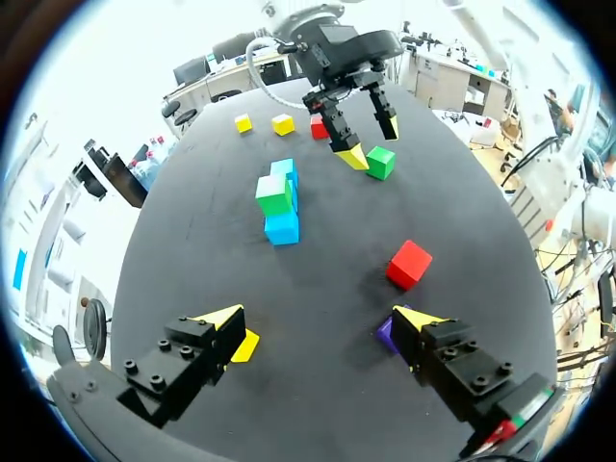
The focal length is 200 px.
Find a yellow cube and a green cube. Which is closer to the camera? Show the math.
Yellow cube: at (283, 122), depth ≈ 33.0 cm
Green cube: at (274, 196), depth ≈ 18.6 cm
Comparison: 18.6 < 33.0
Closer: green cube
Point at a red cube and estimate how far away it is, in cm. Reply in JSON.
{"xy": [409, 264], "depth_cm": 16.3}
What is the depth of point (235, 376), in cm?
15.2
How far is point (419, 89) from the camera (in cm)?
148.4
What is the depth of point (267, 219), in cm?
20.6
